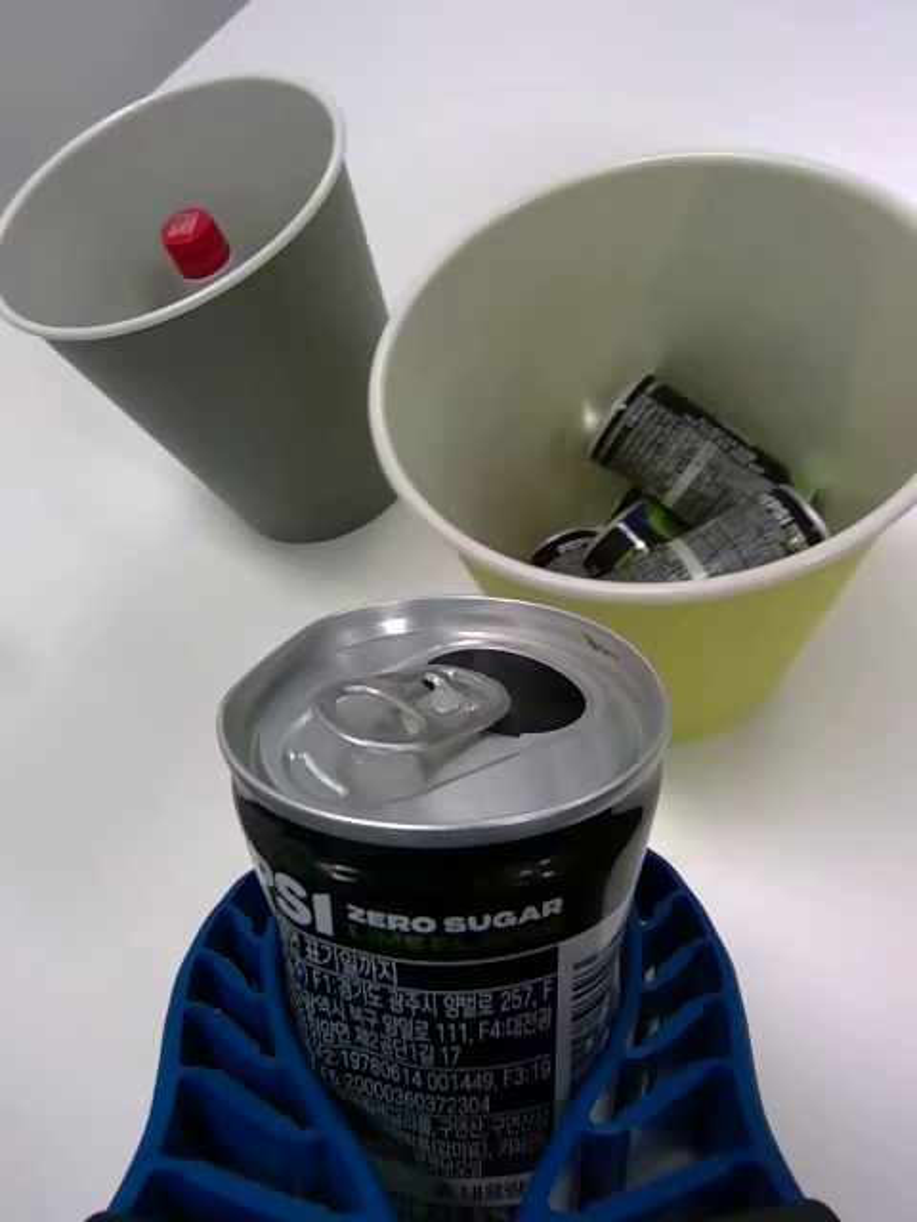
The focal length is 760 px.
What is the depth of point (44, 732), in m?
0.521
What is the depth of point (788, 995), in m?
0.354
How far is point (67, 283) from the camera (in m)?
0.429
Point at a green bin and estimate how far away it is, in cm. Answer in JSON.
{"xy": [698, 659], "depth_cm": 28.3}
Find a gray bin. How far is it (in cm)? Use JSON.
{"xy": [209, 306], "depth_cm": 34.2}
